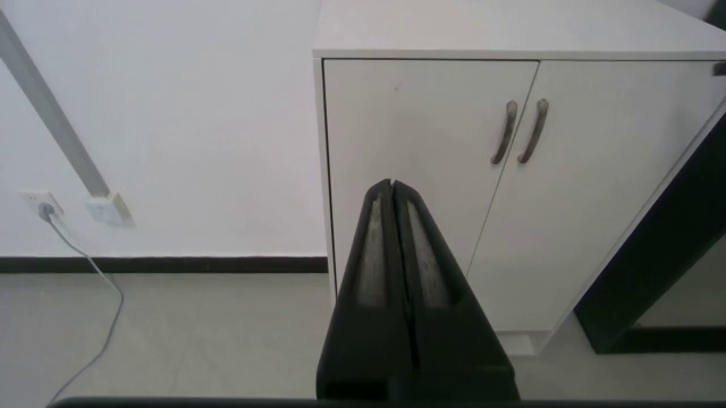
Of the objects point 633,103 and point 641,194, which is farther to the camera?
point 641,194

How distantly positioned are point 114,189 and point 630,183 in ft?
3.769

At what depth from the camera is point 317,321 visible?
3.618ft

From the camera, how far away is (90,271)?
1189 mm

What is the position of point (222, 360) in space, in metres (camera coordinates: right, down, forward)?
(-0.377, 0.417, 1.011)

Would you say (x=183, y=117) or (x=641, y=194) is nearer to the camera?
(x=641, y=194)

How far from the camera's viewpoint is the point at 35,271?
46.73 inches

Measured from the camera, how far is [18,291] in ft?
3.759

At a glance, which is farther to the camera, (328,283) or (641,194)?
(328,283)

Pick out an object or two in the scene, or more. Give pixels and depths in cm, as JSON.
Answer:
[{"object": "handles", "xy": [507, 133], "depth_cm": 51.0}]

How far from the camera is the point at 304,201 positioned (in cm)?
101.0

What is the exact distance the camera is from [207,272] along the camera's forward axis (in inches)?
47.33

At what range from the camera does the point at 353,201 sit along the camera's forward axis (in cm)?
59.8

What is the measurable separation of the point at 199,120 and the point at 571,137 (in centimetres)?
74.3

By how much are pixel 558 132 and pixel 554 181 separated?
0.318 feet

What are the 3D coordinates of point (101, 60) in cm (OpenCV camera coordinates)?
(-52.1, -30.1, 73.9)

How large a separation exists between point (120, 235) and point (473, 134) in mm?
1051

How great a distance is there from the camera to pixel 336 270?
72.0 cm
